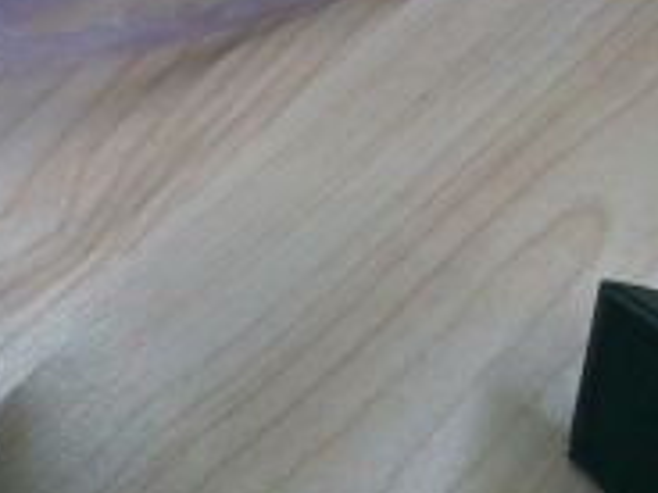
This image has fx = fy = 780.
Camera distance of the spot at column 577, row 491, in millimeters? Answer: about 102 millimeters
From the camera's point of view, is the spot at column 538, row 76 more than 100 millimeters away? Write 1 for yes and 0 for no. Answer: 1
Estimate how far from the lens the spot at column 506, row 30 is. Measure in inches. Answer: about 5.7 inches
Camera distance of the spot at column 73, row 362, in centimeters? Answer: about 10.2 centimeters
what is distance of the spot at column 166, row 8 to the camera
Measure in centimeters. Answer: about 13.8 centimeters
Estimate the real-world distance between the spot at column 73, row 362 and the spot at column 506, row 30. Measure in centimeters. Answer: about 9.4 centimeters
